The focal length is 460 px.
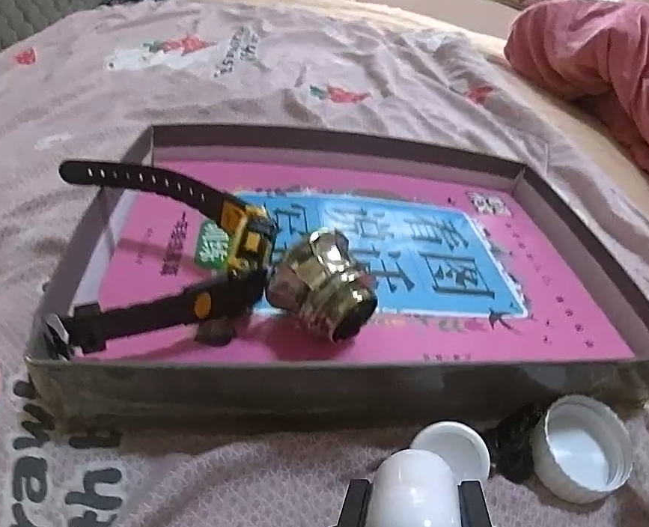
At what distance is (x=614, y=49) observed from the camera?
2.291 feet

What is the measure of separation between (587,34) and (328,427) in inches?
37.13

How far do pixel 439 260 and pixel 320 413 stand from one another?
0.447 ft

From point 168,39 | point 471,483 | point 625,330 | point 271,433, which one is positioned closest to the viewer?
point 471,483

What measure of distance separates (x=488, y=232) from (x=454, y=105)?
0.349 meters

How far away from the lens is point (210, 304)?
18.2 centimetres

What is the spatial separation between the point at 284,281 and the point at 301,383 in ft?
0.153

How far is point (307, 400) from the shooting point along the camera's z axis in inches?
6.29

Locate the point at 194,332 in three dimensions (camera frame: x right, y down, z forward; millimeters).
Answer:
(-57, 28, 196)

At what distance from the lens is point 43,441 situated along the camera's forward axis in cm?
14.4

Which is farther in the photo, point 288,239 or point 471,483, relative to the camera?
point 288,239

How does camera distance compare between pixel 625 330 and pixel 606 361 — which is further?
pixel 625 330

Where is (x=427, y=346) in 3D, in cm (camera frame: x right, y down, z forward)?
(4.8, 3.8, 20.7)

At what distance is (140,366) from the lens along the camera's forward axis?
142mm

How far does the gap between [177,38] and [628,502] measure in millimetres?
762

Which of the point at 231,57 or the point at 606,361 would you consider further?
the point at 231,57

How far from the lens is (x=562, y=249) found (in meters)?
0.300

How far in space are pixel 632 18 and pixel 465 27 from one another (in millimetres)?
2247

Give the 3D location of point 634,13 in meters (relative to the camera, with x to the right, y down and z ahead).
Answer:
(0.551, -0.547, 0.670)

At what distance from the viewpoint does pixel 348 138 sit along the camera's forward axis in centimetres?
34.1

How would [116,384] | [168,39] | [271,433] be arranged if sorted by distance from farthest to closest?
[168,39], [271,433], [116,384]

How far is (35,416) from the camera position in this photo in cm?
15.2

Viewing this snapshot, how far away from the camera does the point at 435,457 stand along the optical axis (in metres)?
0.099
